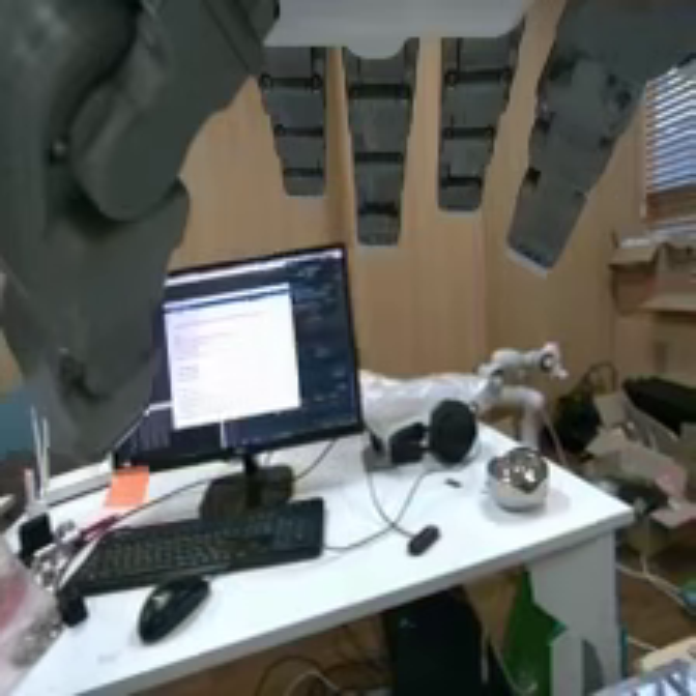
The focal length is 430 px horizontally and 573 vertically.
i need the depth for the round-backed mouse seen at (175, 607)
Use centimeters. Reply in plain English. It's about 61.6 cm away.
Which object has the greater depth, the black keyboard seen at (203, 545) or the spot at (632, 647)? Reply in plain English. The spot at (632, 647) sits farther back.
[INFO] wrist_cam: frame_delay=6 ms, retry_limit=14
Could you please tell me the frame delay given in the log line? 6 ms
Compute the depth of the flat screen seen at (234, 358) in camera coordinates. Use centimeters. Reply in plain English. I'd say 93.6 cm.
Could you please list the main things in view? I can see a robotic hand, a white desk, a monitor, a black keyboard, a black mouse, an orange note, a shiny silver round object, a white robot arm and cardboard boxes.
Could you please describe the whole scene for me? A dark robotic hand reaches in from the top and left, in front of a white desk in a wood-panelled room. On the desk are a lit monitor, a black keyboard, a black mouse and a shiny silver round object, among other items. Behind and to the right there is a white robot arm and a cluttered area with cardboard boxes.
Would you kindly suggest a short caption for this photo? Robotic hand above a computer desk
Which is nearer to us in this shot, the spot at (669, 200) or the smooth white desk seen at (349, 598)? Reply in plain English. The nearer one is the smooth white desk seen at (349, 598).
